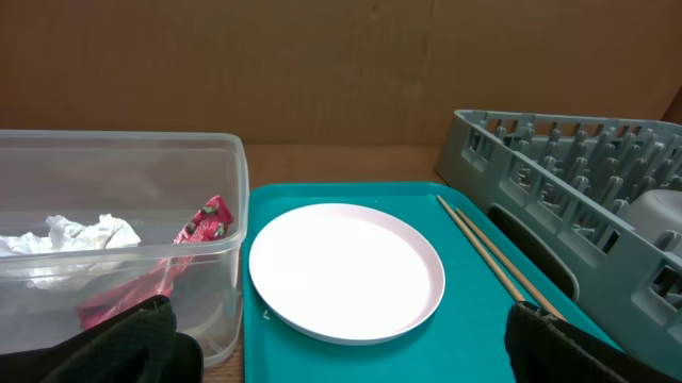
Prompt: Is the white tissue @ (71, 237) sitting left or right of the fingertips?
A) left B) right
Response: A

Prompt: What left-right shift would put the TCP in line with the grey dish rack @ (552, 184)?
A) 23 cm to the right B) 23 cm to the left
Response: A

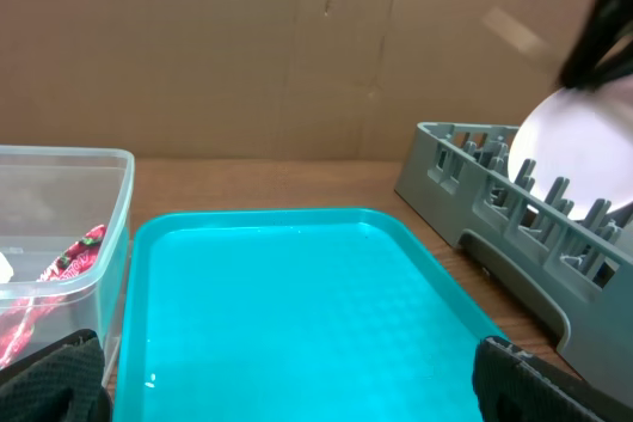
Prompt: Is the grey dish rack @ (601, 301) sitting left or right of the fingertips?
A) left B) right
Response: B

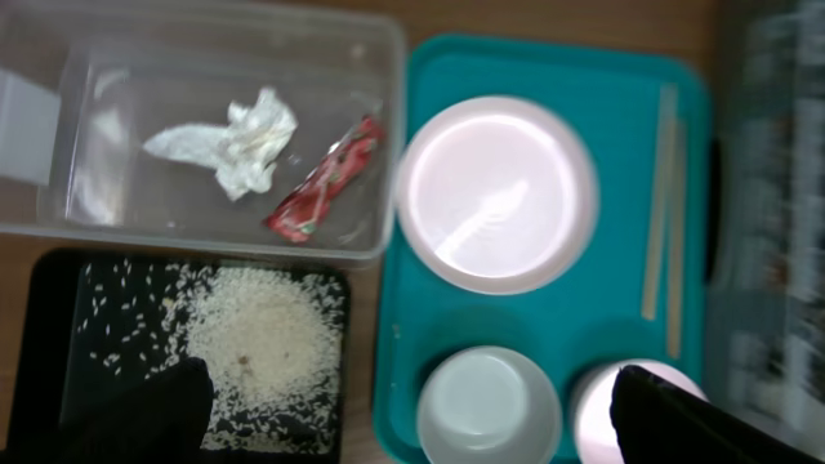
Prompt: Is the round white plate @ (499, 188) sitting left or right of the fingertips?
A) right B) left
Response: A

